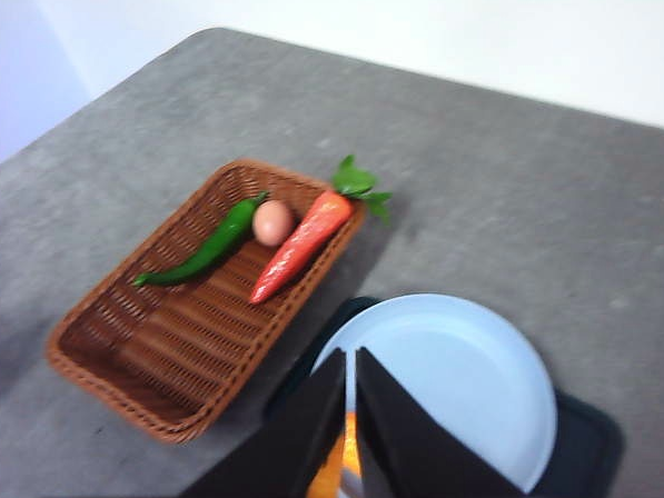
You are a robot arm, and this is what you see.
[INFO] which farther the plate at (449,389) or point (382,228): Point (382,228).
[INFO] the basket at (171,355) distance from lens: 50.2 centimeters.
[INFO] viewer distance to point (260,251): 57.3 centimeters.
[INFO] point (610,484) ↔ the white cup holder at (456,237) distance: Not in frame.
